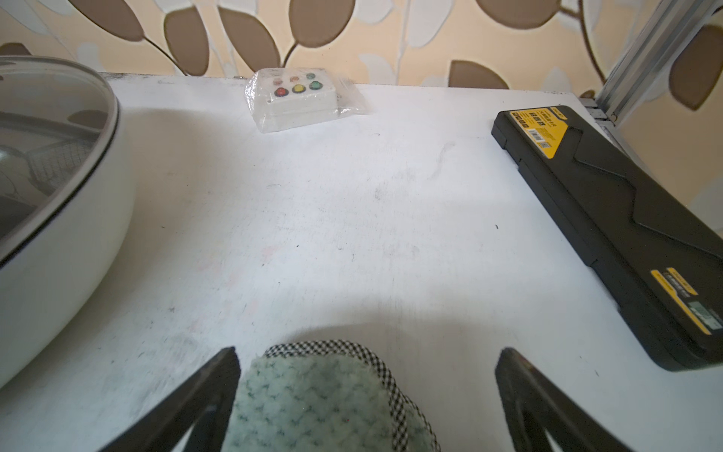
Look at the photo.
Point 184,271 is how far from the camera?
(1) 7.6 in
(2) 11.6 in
1
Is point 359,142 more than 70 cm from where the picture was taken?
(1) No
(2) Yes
1
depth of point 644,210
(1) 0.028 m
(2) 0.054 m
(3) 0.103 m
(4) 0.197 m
4
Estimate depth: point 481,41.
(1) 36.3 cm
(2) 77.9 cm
1
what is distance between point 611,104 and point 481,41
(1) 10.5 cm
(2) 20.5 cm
2
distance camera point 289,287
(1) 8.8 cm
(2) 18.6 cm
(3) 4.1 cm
2
